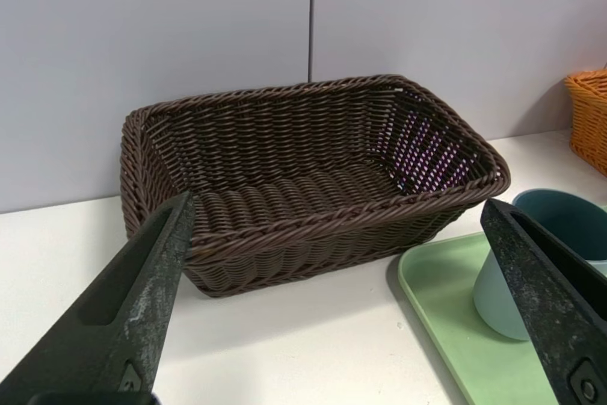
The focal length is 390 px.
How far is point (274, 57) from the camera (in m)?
0.374
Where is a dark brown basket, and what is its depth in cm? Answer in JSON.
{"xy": [308, 180], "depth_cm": 43.5}
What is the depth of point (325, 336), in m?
0.308
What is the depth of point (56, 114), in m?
0.352
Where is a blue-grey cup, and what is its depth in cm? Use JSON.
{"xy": [497, 298], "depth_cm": 28.9}
